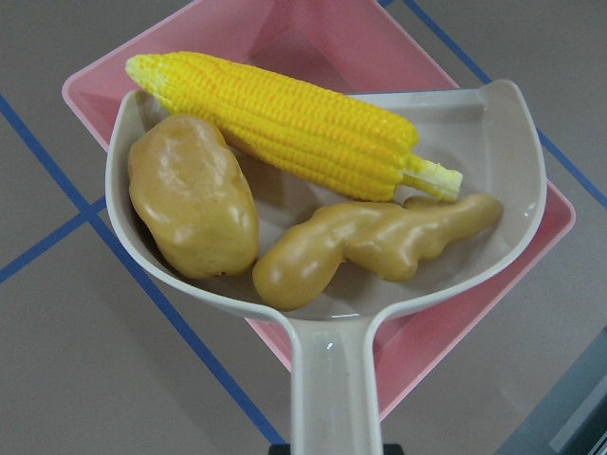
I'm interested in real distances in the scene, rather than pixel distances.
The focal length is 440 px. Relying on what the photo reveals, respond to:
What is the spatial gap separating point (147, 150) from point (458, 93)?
15.9cm

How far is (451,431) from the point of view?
0.389 meters

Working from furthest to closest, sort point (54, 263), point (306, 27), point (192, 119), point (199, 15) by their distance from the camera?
point (306, 27) > point (54, 263) > point (199, 15) > point (192, 119)

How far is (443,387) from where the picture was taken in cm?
39.6

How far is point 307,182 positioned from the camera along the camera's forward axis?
8.72 inches

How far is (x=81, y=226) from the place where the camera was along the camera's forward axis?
1.289 ft

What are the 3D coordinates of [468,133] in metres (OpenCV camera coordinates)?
(0.086, -0.051, 0.233)

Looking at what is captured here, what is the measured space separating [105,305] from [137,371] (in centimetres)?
6.3

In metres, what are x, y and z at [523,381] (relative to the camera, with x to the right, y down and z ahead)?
(0.202, 0.140, 0.405)

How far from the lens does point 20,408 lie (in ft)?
1.167

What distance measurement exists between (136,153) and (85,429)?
277 mm

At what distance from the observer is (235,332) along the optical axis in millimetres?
387

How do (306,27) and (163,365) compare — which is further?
(306,27)

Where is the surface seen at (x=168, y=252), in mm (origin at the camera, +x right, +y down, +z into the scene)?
(-56, 9, 182)

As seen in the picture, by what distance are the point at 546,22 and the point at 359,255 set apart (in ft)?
1.558

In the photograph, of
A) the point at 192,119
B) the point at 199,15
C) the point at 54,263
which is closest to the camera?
the point at 192,119

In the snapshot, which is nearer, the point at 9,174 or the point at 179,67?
the point at 179,67

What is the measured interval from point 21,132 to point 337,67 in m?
0.307

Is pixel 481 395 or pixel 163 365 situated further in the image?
pixel 481 395

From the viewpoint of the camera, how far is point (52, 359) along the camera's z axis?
0.366 meters

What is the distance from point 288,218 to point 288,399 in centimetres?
22.2

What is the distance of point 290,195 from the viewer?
220 millimetres

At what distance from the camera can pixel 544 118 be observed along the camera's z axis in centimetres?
47.2
